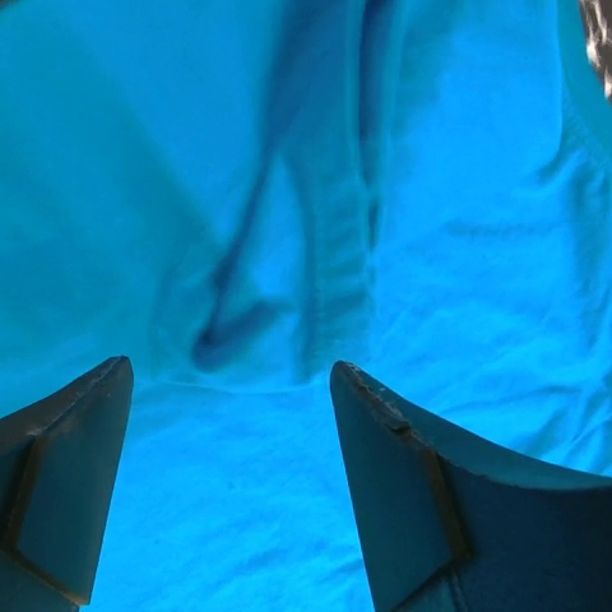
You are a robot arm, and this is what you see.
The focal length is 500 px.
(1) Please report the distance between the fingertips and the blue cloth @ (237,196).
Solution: 0.062 m
